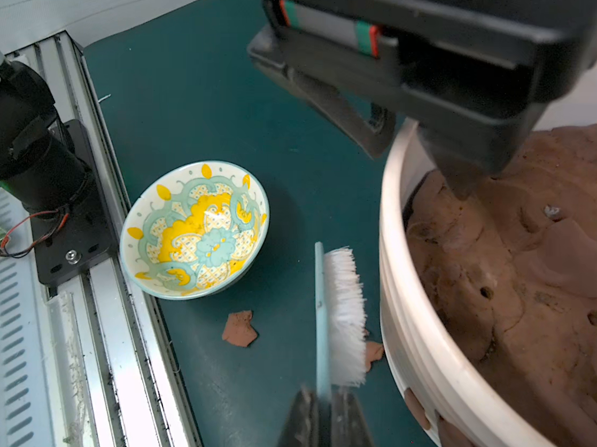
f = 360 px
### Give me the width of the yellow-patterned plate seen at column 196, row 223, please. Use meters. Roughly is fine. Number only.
0.13

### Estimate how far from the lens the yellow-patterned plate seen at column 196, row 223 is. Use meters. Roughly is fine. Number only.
0.36

